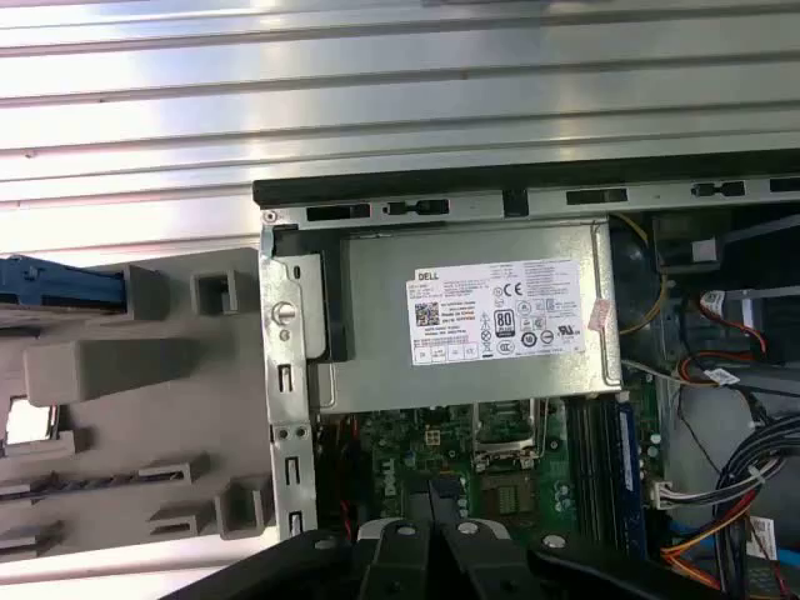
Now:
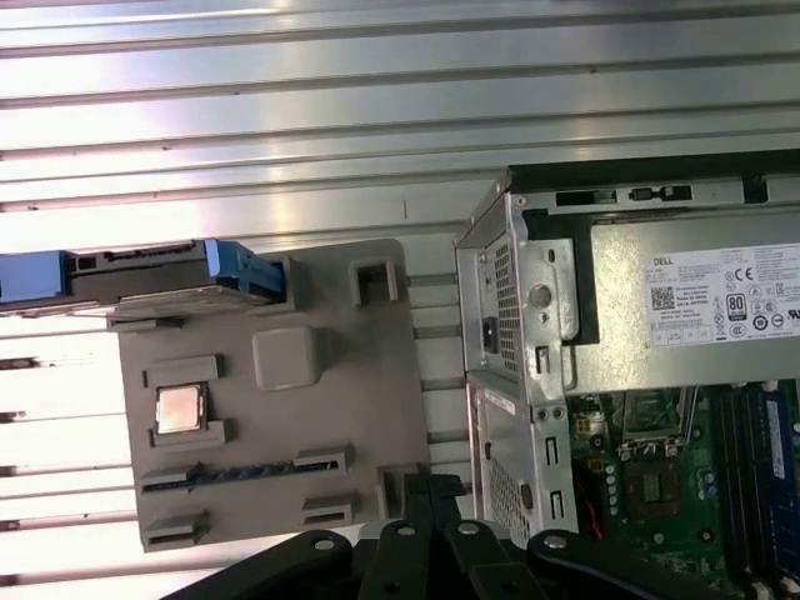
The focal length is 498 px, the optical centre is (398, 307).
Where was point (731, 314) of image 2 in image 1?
[499, 330]
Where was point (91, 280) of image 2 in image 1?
out of view
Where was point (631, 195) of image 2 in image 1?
[385, 209]
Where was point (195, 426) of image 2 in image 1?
[45, 436]
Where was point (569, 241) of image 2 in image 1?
[316, 257]
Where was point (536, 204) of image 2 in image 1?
[286, 219]
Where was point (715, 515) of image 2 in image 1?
[571, 527]
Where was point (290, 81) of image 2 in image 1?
[152, 89]
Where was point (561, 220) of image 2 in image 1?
[312, 235]
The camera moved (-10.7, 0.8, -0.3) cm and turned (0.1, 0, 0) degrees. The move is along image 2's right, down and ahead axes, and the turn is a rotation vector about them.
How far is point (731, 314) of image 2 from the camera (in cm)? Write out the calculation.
In image 1: (499, 330)
Lens distortion: small
Without the rotation = (499, 330) rotated by (-0.1, 0, 0) degrees = (499, 331)
Disparity in x = 499 - 731 = -232 px
Pixels from centre = 499 - 398 = 101 px
Depth = (focal length * move right - pixels from centre * move ahead) / disparity = (498 * (-10.7) - 101 * (-0.3)) / (-232) = (-5328.6 - (-30.3)) / (-232) = -5298.3 / (-232) = 22.8 cm
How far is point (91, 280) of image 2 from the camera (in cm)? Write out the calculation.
In image 1: out of view, so can't triangulate
Estimated depth ~ 22.0 cm
